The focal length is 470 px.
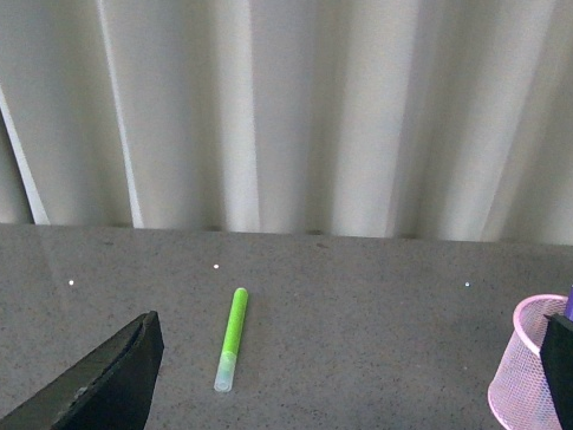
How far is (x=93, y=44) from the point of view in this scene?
559 millimetres

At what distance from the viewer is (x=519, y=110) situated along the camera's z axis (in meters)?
0.544

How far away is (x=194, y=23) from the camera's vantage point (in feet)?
1.783

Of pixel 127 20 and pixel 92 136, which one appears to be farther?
pixel 92 136

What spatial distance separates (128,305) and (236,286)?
0.122 m

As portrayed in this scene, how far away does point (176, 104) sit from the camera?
23.13 inches

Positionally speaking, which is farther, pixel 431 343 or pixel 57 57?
pixel 57 57

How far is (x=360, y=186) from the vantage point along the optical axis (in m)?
0.621

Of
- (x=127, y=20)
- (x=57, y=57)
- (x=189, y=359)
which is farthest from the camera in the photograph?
(x=57, y=57)

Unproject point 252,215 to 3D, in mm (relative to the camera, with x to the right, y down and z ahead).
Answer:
(-46, 1, 640)

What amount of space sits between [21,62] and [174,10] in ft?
0.601

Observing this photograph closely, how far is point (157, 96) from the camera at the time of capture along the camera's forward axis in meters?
0.572

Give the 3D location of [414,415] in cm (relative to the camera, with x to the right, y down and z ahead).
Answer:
(11.1, 17.5, 40.0)

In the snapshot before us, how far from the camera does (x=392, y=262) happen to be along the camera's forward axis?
605mm

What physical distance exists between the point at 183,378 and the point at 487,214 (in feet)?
1.434

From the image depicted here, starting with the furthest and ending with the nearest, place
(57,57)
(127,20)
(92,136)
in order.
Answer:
(92,136) > (57,57) > (127,20)

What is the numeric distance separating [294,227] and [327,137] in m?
0.136

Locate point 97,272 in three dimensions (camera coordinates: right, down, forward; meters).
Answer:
(-0.228, 0.070, 0.574)

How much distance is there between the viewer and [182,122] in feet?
1.977

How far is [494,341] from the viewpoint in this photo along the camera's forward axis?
480 mm

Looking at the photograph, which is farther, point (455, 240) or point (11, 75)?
point (455, 240)

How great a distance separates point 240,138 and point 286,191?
94 mm

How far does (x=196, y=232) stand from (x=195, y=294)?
13.8 centimetres
